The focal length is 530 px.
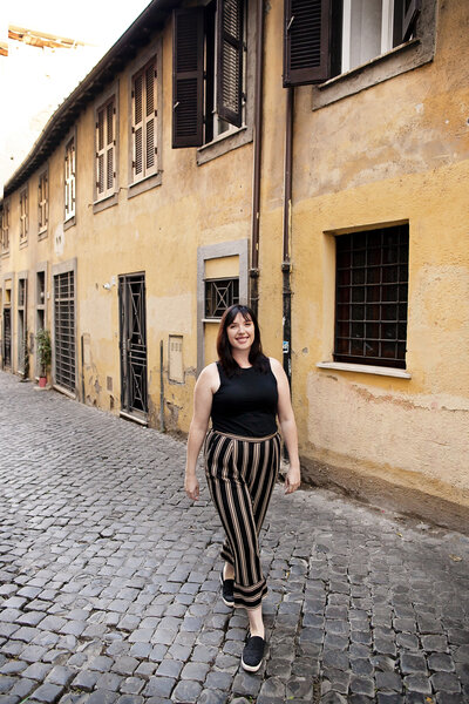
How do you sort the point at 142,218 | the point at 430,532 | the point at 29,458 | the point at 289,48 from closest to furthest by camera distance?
the point at 430,532 < the point at 289,48 < the point at 29,458 < the point at 142,218

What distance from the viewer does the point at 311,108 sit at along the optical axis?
5.59m

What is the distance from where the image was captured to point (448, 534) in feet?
14.2

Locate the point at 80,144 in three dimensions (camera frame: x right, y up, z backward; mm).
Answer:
(-3520, 4724, -12125)

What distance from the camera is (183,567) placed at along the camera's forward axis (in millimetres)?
3902

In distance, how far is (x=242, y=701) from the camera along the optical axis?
252 cm

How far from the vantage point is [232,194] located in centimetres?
686

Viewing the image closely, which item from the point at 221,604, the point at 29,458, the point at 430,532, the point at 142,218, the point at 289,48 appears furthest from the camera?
the point at 142,218

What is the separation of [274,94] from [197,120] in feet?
5.39

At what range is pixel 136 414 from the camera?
9.95m

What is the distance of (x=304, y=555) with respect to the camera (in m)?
4.06

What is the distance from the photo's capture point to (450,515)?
14.4ft

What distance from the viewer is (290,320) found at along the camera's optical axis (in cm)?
593

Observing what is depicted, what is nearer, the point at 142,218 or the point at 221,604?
the point at 221,604

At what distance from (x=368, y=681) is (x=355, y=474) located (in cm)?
269

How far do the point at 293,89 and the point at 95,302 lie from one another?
702 cm

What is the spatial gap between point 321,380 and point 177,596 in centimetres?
279

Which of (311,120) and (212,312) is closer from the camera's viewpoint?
(311,120)

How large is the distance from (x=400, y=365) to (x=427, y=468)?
98cm

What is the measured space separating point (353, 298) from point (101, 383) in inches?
287

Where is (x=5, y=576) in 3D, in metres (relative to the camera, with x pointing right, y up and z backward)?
(-1.63, -1.60, -3.79)

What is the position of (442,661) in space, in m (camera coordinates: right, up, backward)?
(1.09, -1.62, -2.78)

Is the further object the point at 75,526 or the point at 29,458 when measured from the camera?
the point at 29,458
